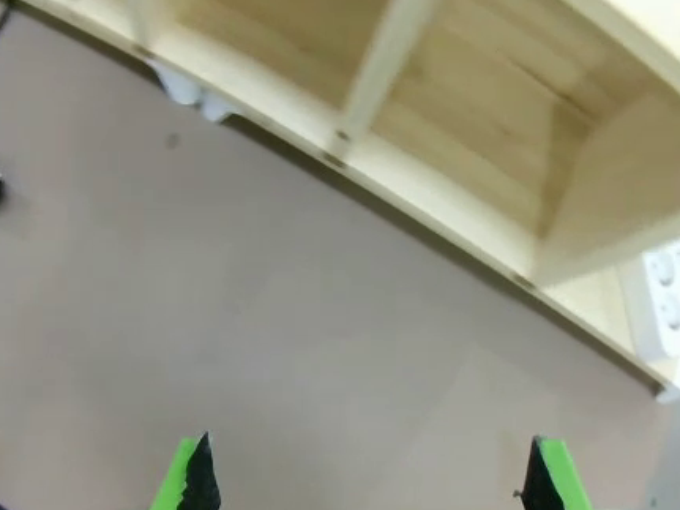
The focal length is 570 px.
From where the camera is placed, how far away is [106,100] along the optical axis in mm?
499

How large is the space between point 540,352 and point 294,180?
287mm

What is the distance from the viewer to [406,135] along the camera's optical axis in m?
0.475

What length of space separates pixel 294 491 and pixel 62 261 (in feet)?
0.919

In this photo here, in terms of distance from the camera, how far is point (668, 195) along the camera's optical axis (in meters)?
0.316

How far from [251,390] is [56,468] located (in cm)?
18.2

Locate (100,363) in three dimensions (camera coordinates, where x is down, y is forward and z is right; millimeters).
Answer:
(89, 444, -200)

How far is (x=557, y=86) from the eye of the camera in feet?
1.654

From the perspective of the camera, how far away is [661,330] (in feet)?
1.522

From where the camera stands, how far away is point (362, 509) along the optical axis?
0.460 m

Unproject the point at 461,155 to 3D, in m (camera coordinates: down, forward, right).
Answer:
(-0.086, 0.481, 0.104)

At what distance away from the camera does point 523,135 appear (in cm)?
49.9

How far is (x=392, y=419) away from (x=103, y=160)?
34.7 cm

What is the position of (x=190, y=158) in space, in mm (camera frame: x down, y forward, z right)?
(-88, 503, -135)

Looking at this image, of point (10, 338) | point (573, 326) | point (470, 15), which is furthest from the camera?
point (573, 326)

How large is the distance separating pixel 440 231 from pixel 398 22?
22.3 centimetres

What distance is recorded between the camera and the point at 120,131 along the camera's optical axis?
495 millimetres

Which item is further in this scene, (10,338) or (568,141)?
(568,141)

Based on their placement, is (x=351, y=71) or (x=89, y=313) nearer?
(x=89, y=313)

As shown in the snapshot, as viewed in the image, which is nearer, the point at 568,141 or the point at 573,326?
the point at 568,141

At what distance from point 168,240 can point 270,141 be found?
132 mm

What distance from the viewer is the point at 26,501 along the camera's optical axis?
400 mm

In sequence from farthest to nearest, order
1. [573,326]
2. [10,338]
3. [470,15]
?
[573,326], [470,15], [10,338]
